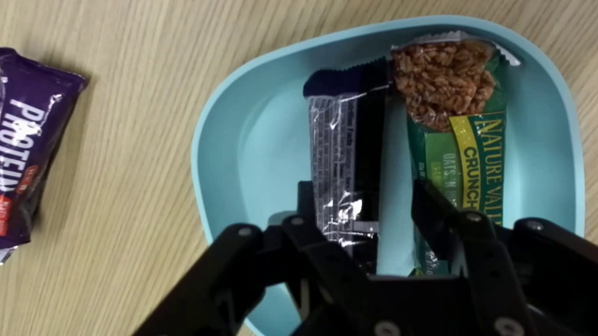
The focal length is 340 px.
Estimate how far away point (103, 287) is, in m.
0.26
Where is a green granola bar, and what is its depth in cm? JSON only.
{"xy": [459, 158], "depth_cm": 16.1}
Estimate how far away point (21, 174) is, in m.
0.21
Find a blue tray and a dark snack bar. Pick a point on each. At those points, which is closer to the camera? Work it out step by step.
Blue tray: pixel (271, 140), depth ≈ 20.3 cm
Dark snack bar: pixel (347, 158), depth ≈ 17.2 cm
Comparison: 17.2 < 20.3
Answer: dark snack bar
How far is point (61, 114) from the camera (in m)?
0.21
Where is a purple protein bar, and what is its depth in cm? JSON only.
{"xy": [32, 140], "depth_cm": 20.5}
